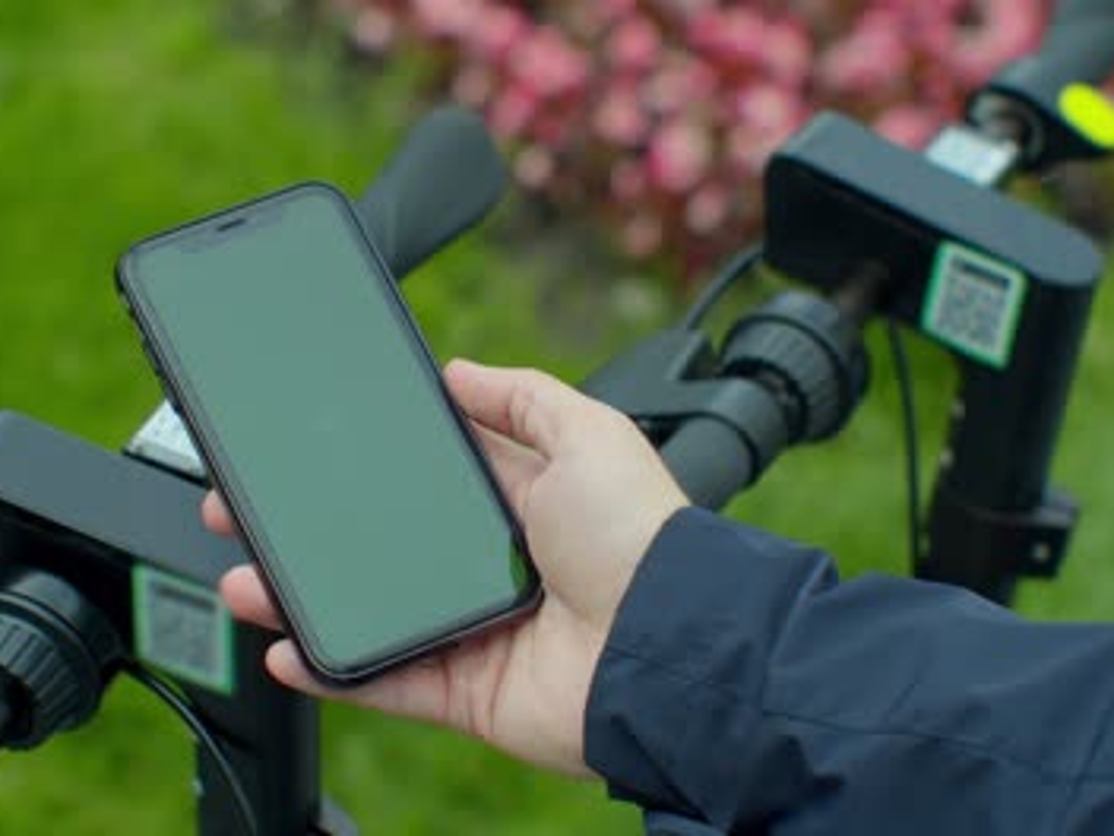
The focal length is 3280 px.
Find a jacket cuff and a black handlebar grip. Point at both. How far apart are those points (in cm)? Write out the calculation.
Jacket cuff: pixel (691, 663), depth ≈ 105.2 cm
Black handlebar grip: pixel (431, 188), depth ≈ 113.0 cm
Difference across the image ≈ 17.9 cm
Depth difference = 113.0 - 105.2 = 7.8 cm
Straight-line distance = √(difference across the image² + depth difference²) = √(17.9² + 7.8²) = 19.5 cm
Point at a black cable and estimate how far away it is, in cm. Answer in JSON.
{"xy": [909, 438], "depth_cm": 125.2}
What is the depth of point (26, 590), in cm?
102.9
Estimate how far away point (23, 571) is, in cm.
104.0
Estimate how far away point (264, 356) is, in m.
1.079
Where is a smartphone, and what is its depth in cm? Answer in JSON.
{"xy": [327, 432], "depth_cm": 107.8}
